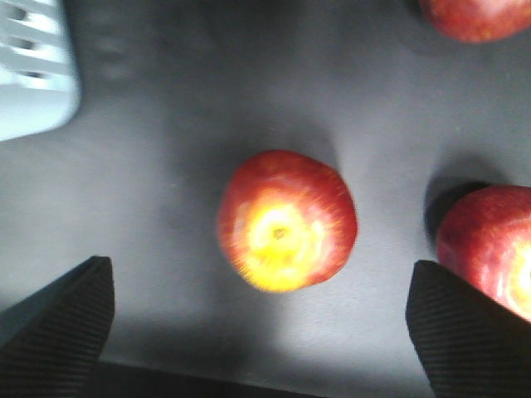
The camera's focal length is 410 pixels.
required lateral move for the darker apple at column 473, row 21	right
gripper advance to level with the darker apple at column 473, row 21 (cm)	11.6
